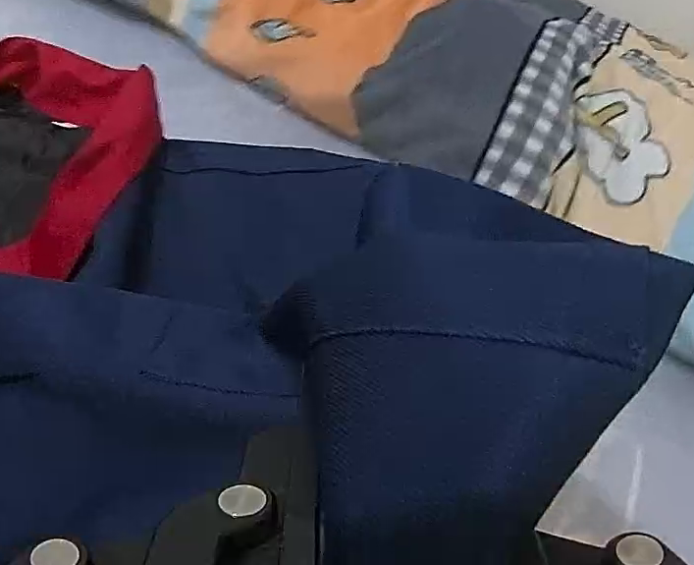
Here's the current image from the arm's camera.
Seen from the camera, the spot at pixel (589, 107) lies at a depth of 46.3 cm.
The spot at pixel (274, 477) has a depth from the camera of 9.1 cm.
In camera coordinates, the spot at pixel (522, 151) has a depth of 44.0 cm.
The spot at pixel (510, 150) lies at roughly 43.9 cm from the camera.
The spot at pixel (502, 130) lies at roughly 44.0 cm from the camera.
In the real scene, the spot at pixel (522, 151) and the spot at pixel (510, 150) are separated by 1.0 cm, point to point.
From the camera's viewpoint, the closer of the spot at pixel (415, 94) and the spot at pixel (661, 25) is the spot at pixel (415, 94).
